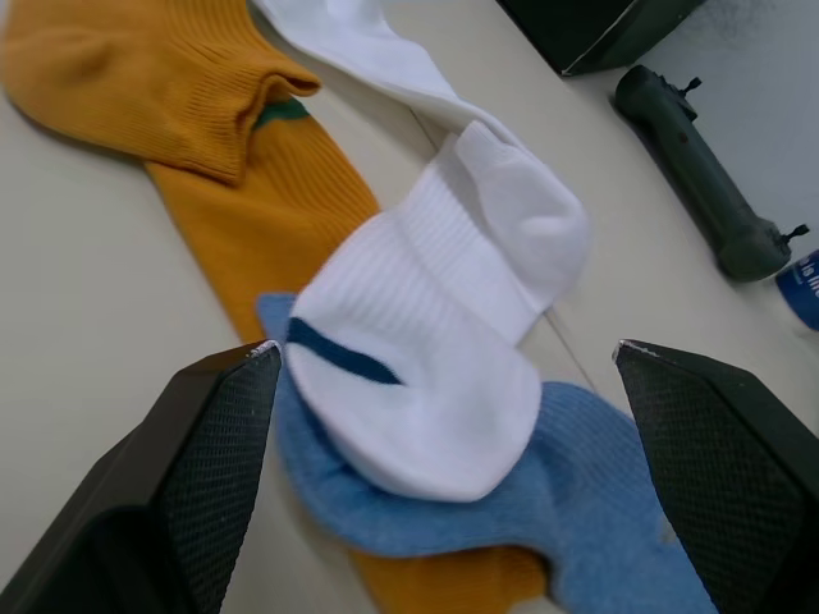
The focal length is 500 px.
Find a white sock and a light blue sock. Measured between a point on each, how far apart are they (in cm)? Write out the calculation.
White sock: at (439, 435), depth ≈ 13.9 cm
Light blue sock: at (579, 502), depth ≈ 16.3 cm
Gap across the image ≈ 5.5 cm
Depth gap = 16.3 − 13.9 = 2.4 cm
Straight-line distance = √(gap across the image² + depth gap²) = √(5.5² + 2.4²) = 6.0 cm
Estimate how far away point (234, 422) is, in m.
0.08
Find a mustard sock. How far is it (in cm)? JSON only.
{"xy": [163, 82], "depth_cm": 16.0}
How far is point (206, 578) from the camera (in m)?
0.07
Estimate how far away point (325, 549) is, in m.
0.13
